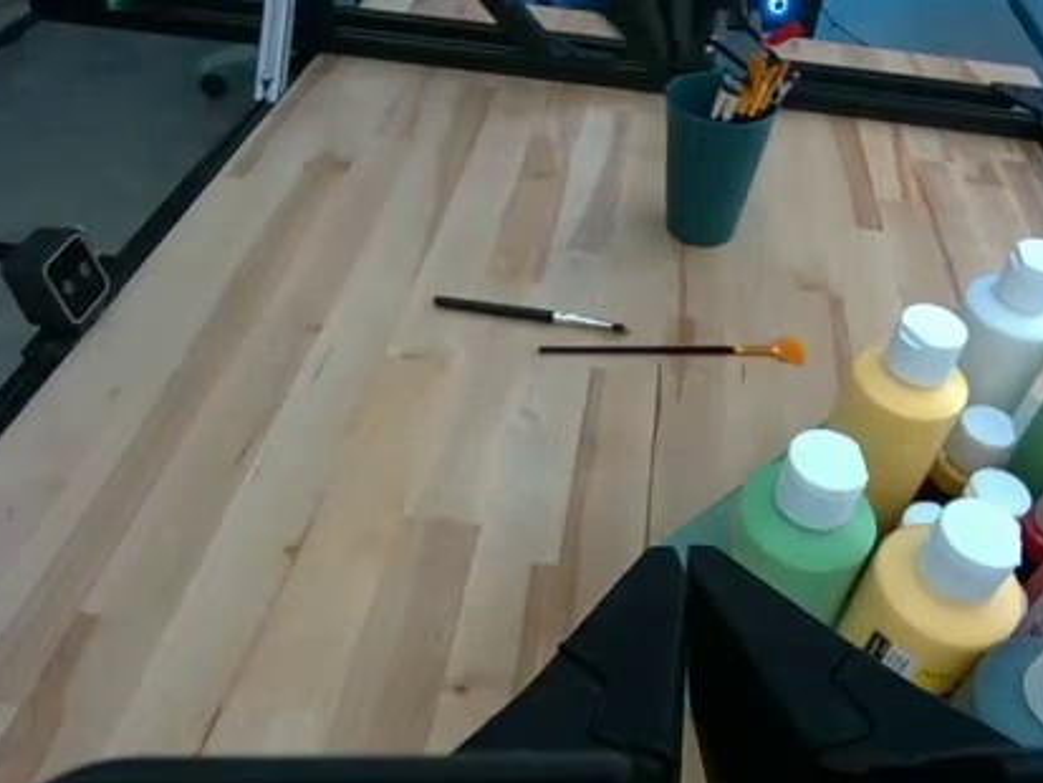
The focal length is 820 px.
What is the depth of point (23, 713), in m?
0.350
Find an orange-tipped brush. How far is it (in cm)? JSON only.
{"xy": [786, 349], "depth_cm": 55.8}
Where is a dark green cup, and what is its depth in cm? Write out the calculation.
Location: (713, 150)
Edge pixels: (668, 157), (759, 159)
Size in the image = √((759 − 668)² + (159 − 157)²) = 91 px
True size ≈ 6.4 cm
Distance = focal length × true size ÷ size in the image = 820 × 6.4 ÷ 91 = 57.7 cm
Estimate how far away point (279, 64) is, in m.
0.730
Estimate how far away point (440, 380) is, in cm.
50.9
